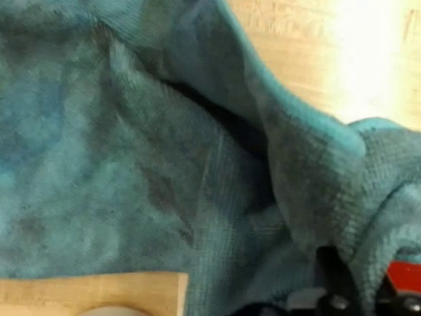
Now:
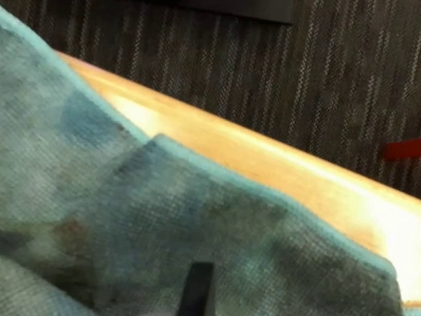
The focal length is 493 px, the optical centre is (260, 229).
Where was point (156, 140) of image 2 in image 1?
out of view
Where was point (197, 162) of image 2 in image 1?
out of view
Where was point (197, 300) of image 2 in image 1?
on the gripper
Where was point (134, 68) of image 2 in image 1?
out of view
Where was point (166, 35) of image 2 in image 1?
out of view
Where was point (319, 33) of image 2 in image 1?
out of view
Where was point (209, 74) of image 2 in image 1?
out of view
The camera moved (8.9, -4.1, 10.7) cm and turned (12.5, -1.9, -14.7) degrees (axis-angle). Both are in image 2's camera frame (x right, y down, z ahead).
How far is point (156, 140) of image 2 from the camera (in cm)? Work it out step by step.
In image 1: out of view, so can't triangulate
Depth by eye ≈ 17.0 cm
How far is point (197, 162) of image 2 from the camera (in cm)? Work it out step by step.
In image 1: out of view, so can't triangulate
Depth by eye ≈ 16.6 cm
